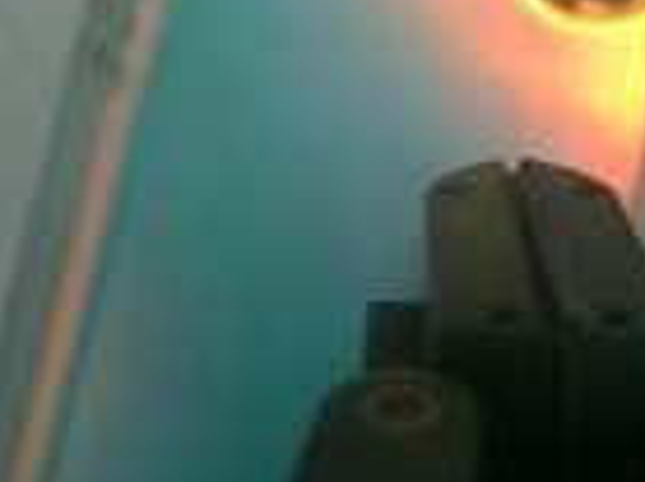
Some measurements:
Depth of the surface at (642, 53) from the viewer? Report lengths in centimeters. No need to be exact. Approximately 12 centimeters.
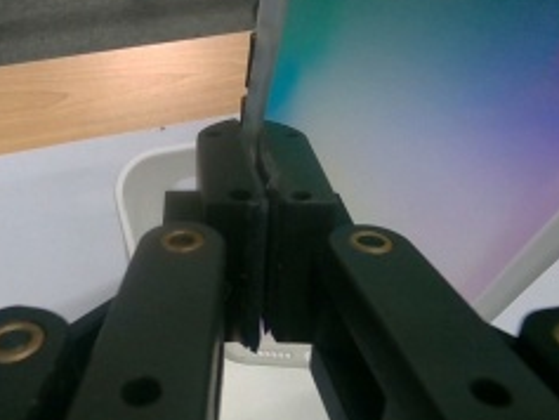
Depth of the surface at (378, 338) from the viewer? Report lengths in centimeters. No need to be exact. Approximately 6 centimeters.
